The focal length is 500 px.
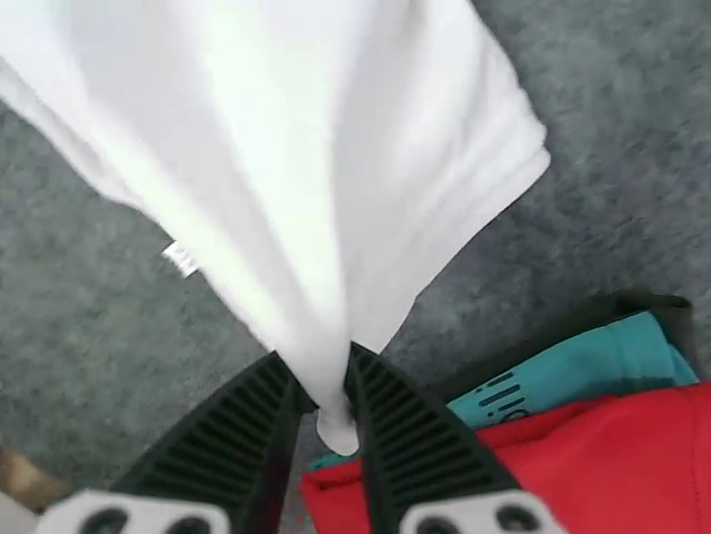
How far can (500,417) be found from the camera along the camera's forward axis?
20.6 centimetres

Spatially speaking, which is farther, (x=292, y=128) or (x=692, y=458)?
(x=692, y=458)

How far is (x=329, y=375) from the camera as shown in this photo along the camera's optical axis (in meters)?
0.122

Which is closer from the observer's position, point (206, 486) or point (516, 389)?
point (206, 486)

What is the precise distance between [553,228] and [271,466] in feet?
0.556

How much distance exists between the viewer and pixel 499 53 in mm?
185

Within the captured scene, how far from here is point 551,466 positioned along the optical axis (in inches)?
7.41

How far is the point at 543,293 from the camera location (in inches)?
9.00

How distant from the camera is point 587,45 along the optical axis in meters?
0.195

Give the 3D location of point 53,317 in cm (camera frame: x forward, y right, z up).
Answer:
(21.1, -13.1, -2.1)

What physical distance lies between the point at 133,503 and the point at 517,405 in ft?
0.544

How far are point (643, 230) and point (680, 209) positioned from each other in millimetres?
18

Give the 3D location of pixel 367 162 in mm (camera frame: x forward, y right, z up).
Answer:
(165, 0, 35)

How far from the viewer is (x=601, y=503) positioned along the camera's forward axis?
19.2 cm

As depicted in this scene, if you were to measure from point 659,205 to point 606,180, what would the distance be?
29 millimetres

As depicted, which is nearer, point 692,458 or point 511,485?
point 511,485

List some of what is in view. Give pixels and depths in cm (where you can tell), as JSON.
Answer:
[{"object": "red shirt", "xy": [578, 472], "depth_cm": 18.9}, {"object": "white shirt", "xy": [288, 168]}, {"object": "teal shirt", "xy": [557, 372], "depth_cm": 20.6}]

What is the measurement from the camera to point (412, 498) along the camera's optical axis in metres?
0.081
